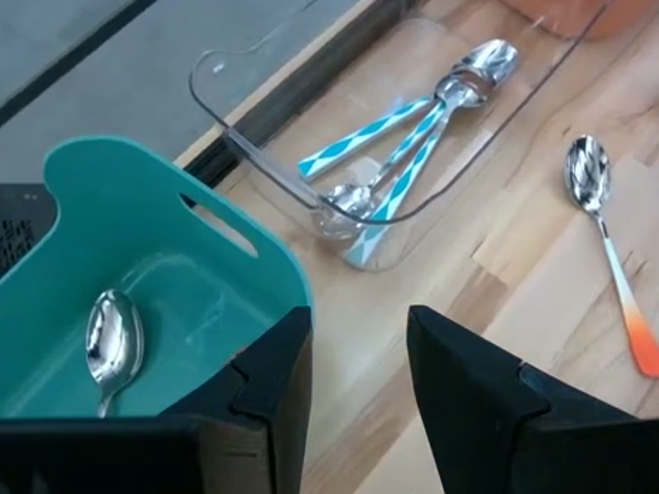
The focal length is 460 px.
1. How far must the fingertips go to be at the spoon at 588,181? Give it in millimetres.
293 millimeters.
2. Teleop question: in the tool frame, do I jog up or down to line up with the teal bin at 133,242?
Down.
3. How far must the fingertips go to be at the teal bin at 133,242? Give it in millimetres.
255 millimeters.
